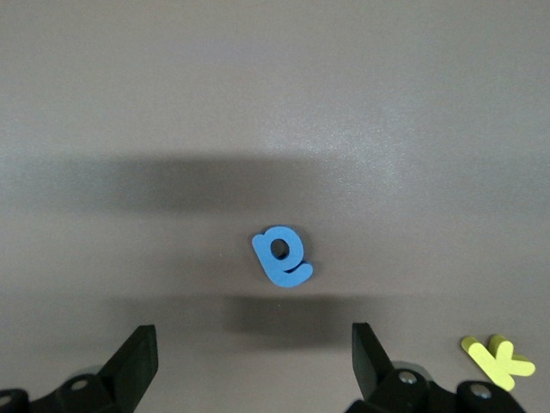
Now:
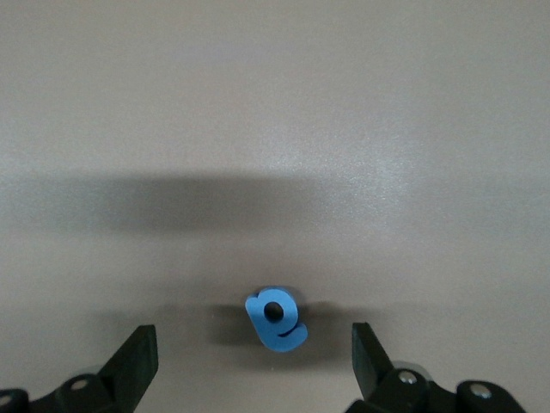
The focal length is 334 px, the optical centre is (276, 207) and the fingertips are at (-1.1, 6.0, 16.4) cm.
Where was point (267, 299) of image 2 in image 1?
[273, 236]
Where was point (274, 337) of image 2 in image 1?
[280, 274]
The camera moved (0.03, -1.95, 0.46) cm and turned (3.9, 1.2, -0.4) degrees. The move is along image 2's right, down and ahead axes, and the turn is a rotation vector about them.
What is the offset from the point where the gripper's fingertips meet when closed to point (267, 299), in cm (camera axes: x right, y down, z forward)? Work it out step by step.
Same point in image 1: (273, 236)
Lens distortion: small
Without the rotation = (273, 236) rotated by (-3.9, -1.2, 0.4) degrees = (266, 259)
Shift in y = 259 - 299 = -40 px
Pixels from centre = 259 - 207 = 52 px
Depth = (focal length × move down - pixels from centre × move ahead) / shift = (334 × (-1.95) - 52 × 0.46) / (-40) = (-651.3 - 23.92) / (-40) = -675.22 / (-40) = 16.9 cm
Right of the camera = (x - centre x) × depth / focal length = (267 - 276) × 16.9 / 334 = -0.5 cm
Down from the camera = (y - centre y) × depth / focal length = (299 - 207) × 16.9 / 334 = 4.7 cm
Offset = (right, down, depth) - fingertips = (-0.5, 4.7, 16.9) - (-1.1, 6.0, 16.4) = (0.6, -1.3, 0.5) cm
Between the fingers? maybe
